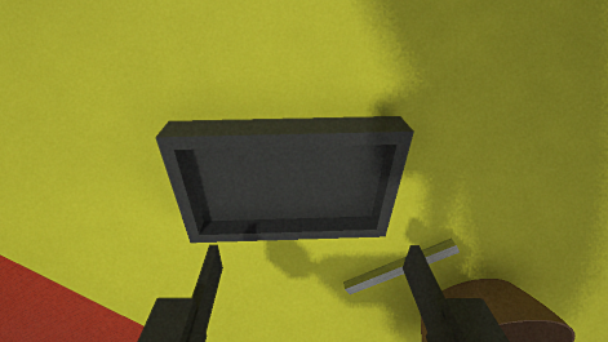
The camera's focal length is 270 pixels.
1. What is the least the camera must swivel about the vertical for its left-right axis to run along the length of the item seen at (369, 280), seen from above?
33°.
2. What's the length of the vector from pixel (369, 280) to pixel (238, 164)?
14.5 centimeters.
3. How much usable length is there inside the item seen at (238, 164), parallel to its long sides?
10.8 centimeters.
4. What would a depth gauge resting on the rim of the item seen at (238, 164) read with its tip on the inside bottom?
1.2 centimeters.
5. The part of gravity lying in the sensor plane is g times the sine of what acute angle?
34°.
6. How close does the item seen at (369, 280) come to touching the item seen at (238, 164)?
5.4 centimeters.
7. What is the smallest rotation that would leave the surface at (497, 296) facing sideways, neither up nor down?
19°.
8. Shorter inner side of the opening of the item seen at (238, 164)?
5.9 centimeters.
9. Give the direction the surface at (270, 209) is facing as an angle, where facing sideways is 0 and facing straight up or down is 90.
90°.
